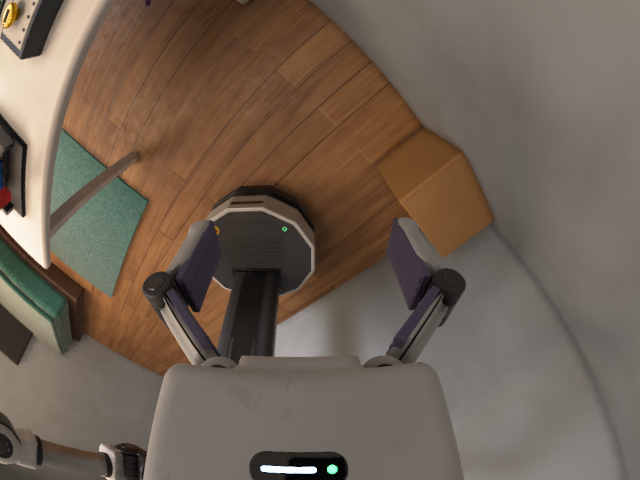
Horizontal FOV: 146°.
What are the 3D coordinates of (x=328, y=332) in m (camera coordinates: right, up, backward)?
(0.051, -0.558, -1.440)

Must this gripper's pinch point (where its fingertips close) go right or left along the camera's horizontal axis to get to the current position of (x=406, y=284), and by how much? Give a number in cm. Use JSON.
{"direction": "right", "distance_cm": 5.0}

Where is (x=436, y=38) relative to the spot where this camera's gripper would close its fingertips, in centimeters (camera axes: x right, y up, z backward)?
(22.2, 36.7, -18.2)

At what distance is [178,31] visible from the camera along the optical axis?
2.189ft

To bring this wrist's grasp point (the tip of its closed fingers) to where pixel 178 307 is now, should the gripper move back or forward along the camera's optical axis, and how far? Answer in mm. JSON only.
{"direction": "back", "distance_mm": 56}

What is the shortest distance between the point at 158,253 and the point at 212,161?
0.779 meters

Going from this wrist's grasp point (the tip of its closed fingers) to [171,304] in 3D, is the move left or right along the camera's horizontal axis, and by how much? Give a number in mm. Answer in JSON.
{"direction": "left", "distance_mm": 47}

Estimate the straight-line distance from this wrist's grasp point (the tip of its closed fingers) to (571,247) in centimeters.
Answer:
57.1

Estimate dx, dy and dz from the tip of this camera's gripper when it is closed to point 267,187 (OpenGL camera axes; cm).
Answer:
(-22.9, 23.5, -96.5)

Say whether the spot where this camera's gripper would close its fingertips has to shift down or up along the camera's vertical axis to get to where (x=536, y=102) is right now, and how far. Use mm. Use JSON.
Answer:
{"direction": "up", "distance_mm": 187}

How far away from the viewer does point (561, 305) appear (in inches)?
20.80

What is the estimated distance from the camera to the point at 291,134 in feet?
3.331

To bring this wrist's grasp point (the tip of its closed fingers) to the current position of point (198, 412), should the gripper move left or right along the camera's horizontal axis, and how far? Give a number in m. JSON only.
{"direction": "left", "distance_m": 0.018}

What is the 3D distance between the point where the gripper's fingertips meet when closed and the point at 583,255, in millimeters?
548

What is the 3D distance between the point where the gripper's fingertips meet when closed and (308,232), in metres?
0.951

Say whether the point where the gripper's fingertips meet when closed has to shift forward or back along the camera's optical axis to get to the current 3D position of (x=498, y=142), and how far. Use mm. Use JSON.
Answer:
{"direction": "forward", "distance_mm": 291}

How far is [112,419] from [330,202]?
3744 mm

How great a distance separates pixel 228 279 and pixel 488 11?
1.304 meters

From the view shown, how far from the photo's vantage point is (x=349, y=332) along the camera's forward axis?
132.2 cm

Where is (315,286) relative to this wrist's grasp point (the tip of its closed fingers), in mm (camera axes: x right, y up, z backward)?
(-20, -305, -1476)
